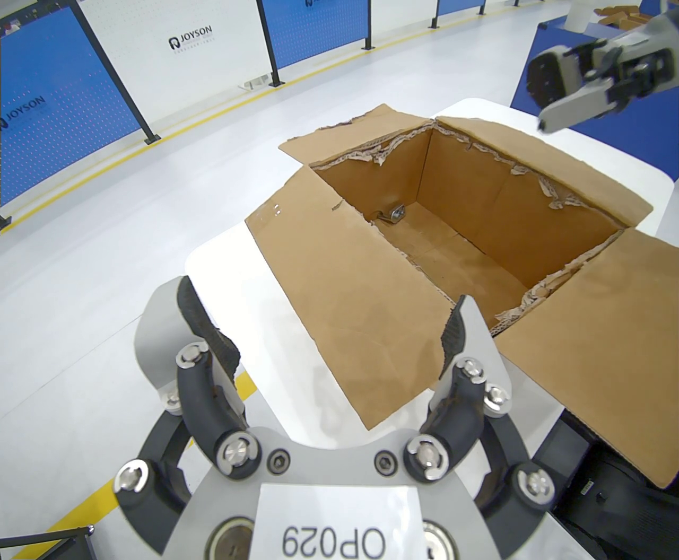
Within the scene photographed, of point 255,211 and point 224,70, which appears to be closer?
point 255,211

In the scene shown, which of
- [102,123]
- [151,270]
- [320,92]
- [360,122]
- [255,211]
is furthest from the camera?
[320,92]

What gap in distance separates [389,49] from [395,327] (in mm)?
4147

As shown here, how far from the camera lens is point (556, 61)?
0.214 m

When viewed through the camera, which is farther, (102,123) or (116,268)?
(102,123)

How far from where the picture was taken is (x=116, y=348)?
3.584 ft

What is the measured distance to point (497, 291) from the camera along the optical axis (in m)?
0.388

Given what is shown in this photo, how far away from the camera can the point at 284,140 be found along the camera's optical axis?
1.933 metres

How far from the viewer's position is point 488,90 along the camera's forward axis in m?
2.149

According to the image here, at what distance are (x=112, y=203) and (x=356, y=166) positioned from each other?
2.099 metres

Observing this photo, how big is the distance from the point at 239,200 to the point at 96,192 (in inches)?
50.01

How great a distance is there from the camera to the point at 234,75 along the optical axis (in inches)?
92.56

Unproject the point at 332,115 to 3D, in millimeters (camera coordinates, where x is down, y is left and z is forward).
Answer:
(-1421, -31, 2091)

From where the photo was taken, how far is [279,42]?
94.70 inches

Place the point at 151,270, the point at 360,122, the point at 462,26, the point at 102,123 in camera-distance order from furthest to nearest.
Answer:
the point at 462,26, the point at 102,123, the point at 151,270, the point at 360,122

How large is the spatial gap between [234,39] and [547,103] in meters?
2.995

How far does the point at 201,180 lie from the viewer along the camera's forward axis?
5.721 ft

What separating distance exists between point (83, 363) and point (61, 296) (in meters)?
0.524

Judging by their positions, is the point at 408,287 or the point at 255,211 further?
the point at 255,211

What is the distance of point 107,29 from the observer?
1.593m

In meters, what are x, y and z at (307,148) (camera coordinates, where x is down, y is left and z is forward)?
(-0.211, 0.033, 0.390)

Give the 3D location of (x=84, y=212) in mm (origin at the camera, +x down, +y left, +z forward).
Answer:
(-519, 1759, 1715)

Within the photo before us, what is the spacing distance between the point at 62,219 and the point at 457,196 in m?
2.518
